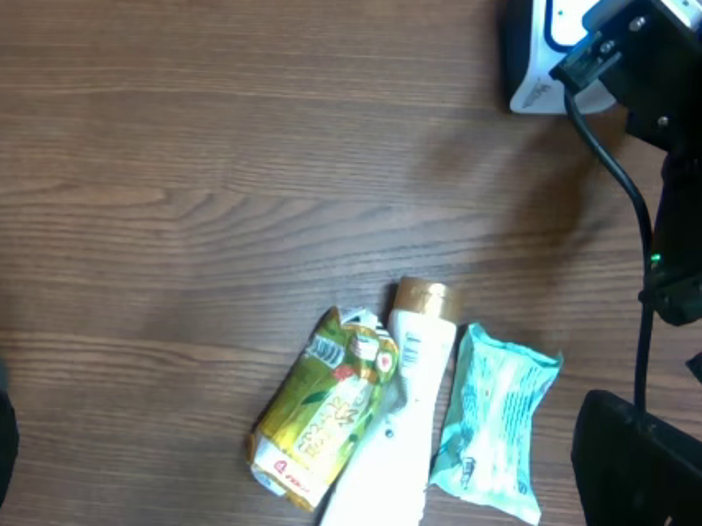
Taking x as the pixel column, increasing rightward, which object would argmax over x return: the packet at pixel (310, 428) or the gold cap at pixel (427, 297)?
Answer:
the gold cap
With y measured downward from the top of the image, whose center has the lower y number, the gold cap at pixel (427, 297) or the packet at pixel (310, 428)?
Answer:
the gold cap
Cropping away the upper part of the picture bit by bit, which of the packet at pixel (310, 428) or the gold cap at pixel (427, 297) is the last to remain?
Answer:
the packet
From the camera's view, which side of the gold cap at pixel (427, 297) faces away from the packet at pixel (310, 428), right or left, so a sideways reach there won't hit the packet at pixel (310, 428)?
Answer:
right
